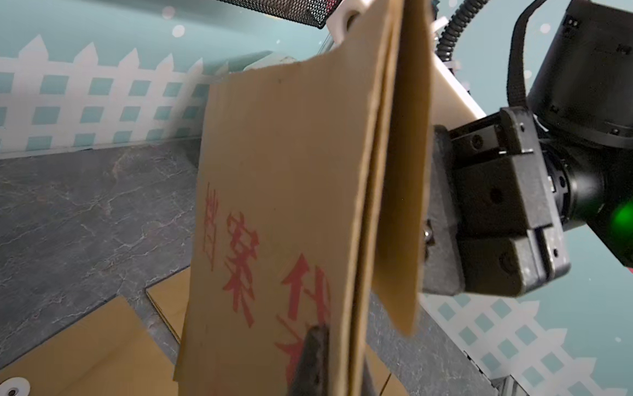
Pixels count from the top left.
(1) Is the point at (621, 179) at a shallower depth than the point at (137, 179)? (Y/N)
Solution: Y.
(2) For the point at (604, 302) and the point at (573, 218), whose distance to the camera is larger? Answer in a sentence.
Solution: Between the point at (604, 302) and the point at (573, 218), the greater distance from the camera belongs to the point at (604, 302).
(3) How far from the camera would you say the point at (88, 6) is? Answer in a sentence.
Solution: The range from the camera to the point at (88, 6) is 0.453 metres.
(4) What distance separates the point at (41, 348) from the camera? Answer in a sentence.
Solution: The distance from the camera to the point at (41, 348) is 0.393 metres.
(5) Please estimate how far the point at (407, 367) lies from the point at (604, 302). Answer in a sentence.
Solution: Taking depth into account, the point at (407, 367) and the point at (604, 302) are 0.370 metres apart.
